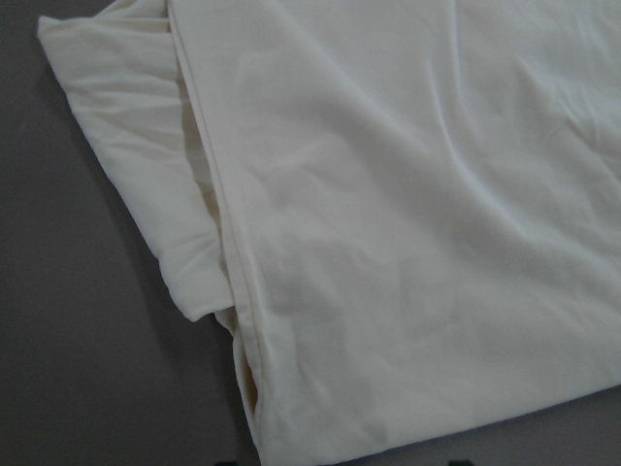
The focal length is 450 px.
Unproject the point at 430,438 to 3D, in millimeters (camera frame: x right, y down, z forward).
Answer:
(49, 83, 185)

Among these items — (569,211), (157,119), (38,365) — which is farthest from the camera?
(569,211)

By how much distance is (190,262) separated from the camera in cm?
17.1

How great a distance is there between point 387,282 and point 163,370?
0.319ft

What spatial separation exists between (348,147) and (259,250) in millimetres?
59

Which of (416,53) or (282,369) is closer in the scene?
(282,369)

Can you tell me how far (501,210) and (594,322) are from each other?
67 mm

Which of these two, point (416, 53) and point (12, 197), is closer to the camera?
point (12, 197)

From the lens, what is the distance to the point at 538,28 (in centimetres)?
21.4

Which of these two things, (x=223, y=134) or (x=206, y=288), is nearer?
(x=206, y=288)

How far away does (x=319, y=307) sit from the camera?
7.30 inches

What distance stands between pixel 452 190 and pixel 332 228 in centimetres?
5.6

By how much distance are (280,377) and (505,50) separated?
17.6cm

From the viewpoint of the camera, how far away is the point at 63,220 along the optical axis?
0.180 metres

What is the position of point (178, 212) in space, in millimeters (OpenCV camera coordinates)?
(-53, -9, 179)

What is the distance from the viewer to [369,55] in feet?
0.670

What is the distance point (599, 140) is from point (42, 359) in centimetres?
25.6

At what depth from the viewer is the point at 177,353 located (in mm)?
176

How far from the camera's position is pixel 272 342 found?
0.177 m

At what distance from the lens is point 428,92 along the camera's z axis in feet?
0.666

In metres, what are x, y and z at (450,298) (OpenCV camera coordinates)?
(0.061, 0.028, 0.198)

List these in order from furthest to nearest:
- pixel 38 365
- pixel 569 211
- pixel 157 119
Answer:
1. pixel 569 211
2. pixel 157 119
3. pixel 38 365

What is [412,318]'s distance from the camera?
0.194m
